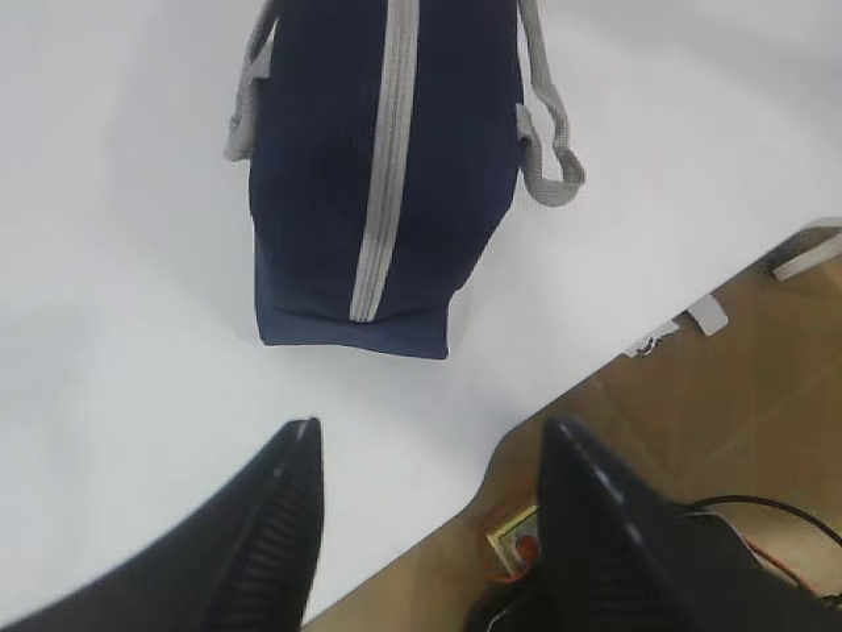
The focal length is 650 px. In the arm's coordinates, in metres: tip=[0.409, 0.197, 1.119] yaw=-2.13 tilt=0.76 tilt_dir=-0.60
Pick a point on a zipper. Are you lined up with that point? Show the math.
Zipper: pixel (392, 124)
Spot straight below the gripper: (404, 534)
Gap right in the picture ~ -0.012 m
Gap up in the picture ~ 0.153 m
Picture right, in the arm's axes = (cos(yaw), sin(yaw)) = (cos(-2.13), sin(-2.13)) = (-0.531, -0.848)
Picture up, in the arm's axes = (-sin(yaw), cos(yaw)) = (0.848, -0.531)
Move = gap right * picture right + gap up * picture up = -0.012 * (-0.531, -0.848) + 0.153 * (0.848, -0.531) = (0.136, -0.071) m
Goal = tip + move = (0.409, 0.197) + (0.136, -0.071) = (0.545, 0.126) m
Length of the move = sqrt(0.136**2 + (-0.071)**2) = 0.153 m
Lined up (within 0.02 m)? 0.153 >= 0.02, so no
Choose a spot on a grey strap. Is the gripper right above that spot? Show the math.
Grey strap: pixel (550, 191)
Spot straight below the gripper: (404, 534)
Gap right in the picture ~ 0.081 m
Gap up in the picture ~ 0.186 m
Picture right, in the arm's axes = (cos(yaw), sin(yaw)) = (cos(-2.13), sin(-2.13)) = (-0.531, -0.848)
Picture up, in the arm's axes = (-sin(yaw), cos(yaw)) = (0.848, -0.531)
Move = gap right * picture right + gap up * picture up = 0.081 * (-0.531, -0.848) + 0.186 * (0.848, -0.531) = (0.115, -0.167) m
Goal = tip + move = (0.409, 0.197) + (0.115, -0.167) = (0.524, 0.030) m
Length of the move = sqrt(0.115**2 + (-0.167)**2) = 0.203 m
Lined up (within 0.02 m)? 0.203 >= 0.02, so no
